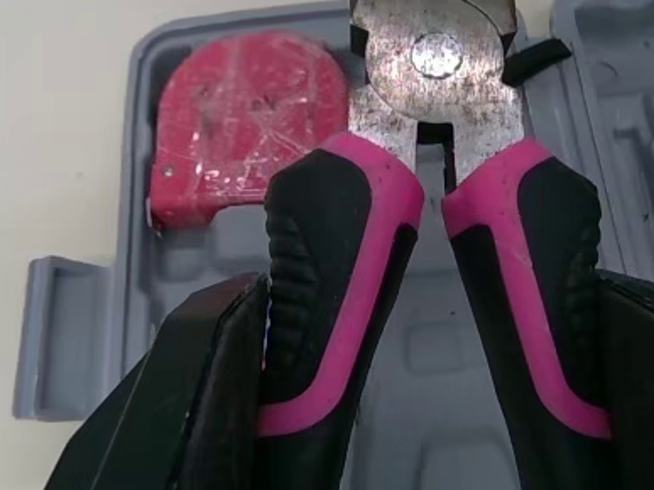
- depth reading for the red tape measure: 19.1 centimeters.
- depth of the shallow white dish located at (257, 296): Can't see any shallow white dish.
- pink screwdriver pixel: Not in this picture.
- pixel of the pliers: (431, 75)
